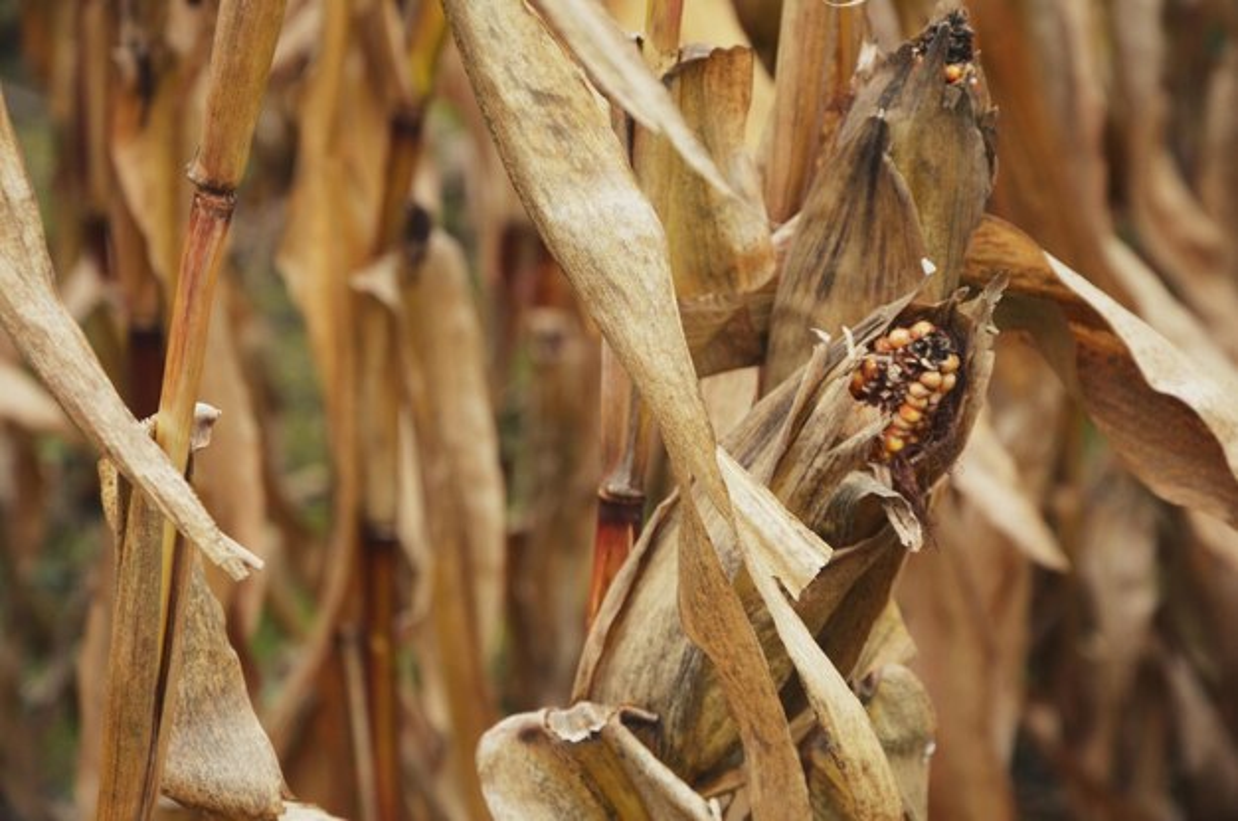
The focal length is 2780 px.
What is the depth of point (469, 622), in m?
1.607
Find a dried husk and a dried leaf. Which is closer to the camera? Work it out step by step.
Dried husk: at (817, 497), depth ≈ 95.6 cm
Dried leaf: at (461, 420), depth ≈ 160.4 cm
Depths: 95.6 < 160.4
Closer to the camera: dried husk
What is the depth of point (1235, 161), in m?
2.094
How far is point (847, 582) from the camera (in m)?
0.977
